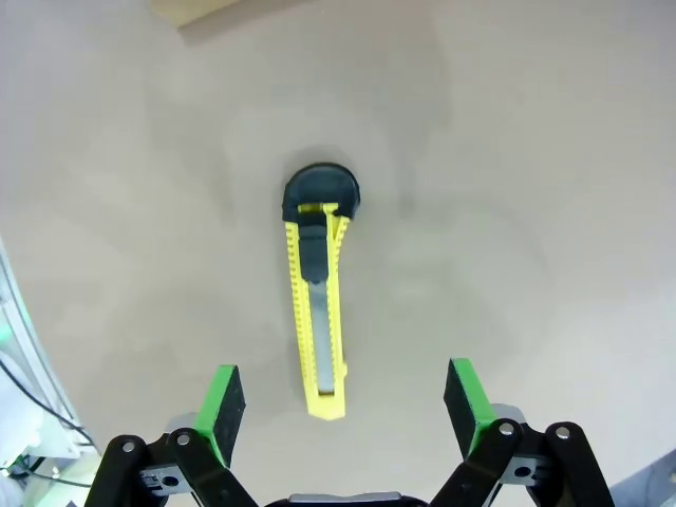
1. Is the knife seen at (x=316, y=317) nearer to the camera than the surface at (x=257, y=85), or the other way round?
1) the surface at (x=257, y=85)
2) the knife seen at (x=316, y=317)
1)
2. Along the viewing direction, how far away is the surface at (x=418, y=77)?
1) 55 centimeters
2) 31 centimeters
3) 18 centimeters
3)
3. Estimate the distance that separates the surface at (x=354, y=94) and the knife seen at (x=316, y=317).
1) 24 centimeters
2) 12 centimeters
2)
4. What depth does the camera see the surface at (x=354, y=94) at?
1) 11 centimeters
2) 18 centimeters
2)
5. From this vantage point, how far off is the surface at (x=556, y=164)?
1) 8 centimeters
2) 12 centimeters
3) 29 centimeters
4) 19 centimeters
4)
